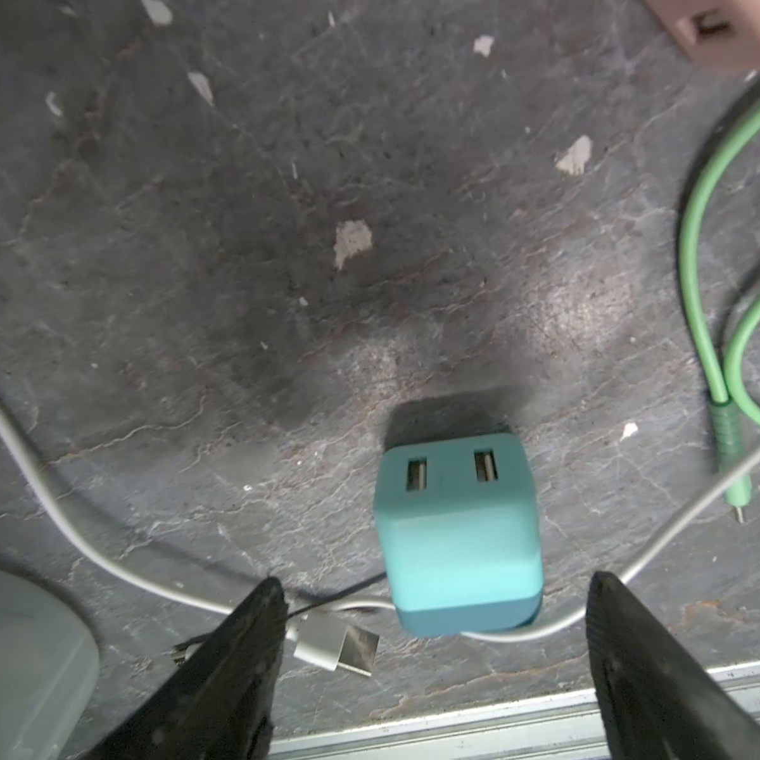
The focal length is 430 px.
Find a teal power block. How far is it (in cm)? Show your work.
Location: (458, 518)
Endpoints: (381, 547), (538, 526)
Apparent size = √((538 - 381)² + (547 - 526)²) = 158 px
Physical size ≈ 3.8 cm
Depth = focal length · physical size / apparent size = 430 · 3.8 / 158 = 10.3 cm
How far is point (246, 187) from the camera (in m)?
0.091
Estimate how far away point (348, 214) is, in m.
0.094
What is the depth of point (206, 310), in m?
0.103
